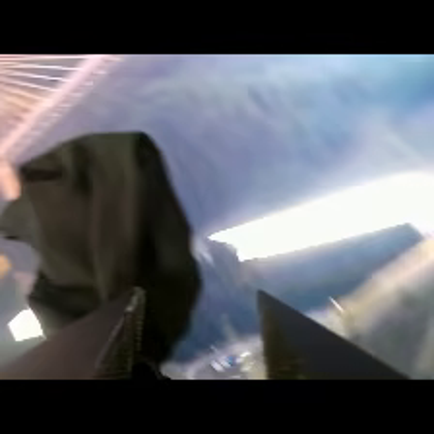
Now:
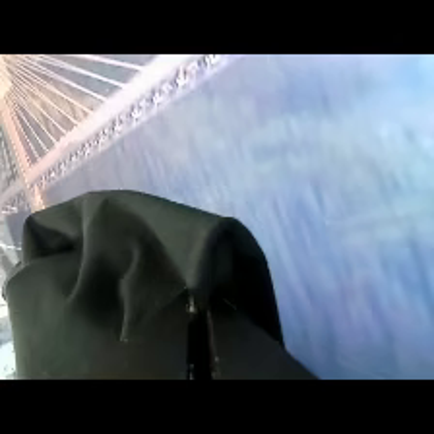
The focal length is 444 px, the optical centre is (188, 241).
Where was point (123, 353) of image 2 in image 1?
on the gripper
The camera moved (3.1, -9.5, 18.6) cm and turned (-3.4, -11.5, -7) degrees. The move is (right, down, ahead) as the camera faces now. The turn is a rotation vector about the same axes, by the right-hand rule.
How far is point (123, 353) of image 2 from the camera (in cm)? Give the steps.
Match in image 1: it moves with the camera, so can't triangulate
Depth by eye ≈ 12.9 cm
